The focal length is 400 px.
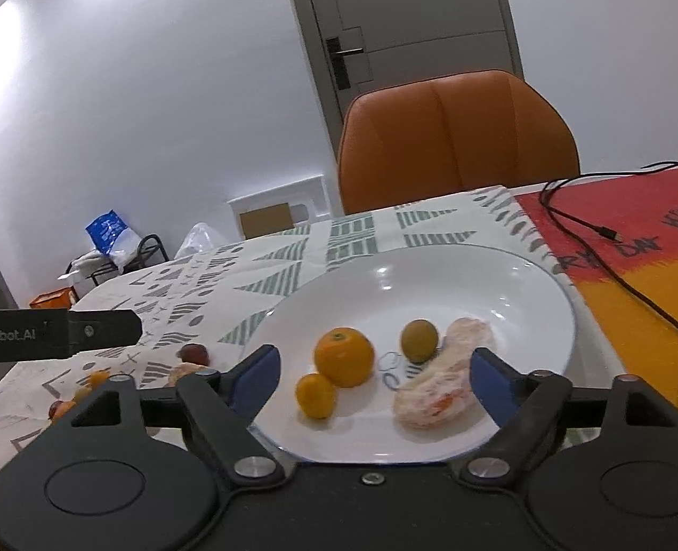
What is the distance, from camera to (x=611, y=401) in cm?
6.8

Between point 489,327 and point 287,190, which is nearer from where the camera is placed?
point 489,327

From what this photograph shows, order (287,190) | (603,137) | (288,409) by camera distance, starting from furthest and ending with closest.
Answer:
(287,190)
(603,137)
(288,409)

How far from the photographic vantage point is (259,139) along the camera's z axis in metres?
1.694

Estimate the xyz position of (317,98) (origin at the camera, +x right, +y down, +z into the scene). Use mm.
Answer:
(-103, -754, 1588)

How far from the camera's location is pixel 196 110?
5.414 ft

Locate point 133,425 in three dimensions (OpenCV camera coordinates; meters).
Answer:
(-0.042, 0.030, 0.068)

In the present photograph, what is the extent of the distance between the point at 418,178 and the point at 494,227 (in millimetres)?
384

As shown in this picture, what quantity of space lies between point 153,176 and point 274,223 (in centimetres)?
69.3

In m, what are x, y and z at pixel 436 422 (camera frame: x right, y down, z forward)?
(0.049, 0.077, 0.193)

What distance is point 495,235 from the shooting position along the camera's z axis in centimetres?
36.9

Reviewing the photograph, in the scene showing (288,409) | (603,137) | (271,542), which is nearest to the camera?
(271,542)

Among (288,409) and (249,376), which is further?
(288,409)

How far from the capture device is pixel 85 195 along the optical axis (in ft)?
6.178

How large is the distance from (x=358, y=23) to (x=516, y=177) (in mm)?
1132

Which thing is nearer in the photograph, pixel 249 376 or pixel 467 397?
pixel 249 376

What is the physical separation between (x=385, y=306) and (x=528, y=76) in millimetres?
1577

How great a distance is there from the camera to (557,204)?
1.364 ft

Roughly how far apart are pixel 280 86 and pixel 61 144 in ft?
4.368

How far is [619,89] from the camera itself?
79.7 cm

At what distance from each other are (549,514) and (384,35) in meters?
1.737

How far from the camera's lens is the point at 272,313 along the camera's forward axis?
11.47 inches

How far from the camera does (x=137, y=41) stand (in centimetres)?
149.5
